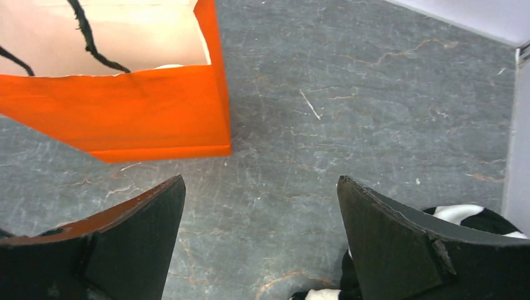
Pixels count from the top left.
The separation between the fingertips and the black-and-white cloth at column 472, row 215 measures 445 mm.
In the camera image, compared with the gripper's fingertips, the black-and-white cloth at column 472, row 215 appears lower.
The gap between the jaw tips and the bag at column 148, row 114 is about 175 mm.
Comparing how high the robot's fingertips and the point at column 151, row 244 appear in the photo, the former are higher.
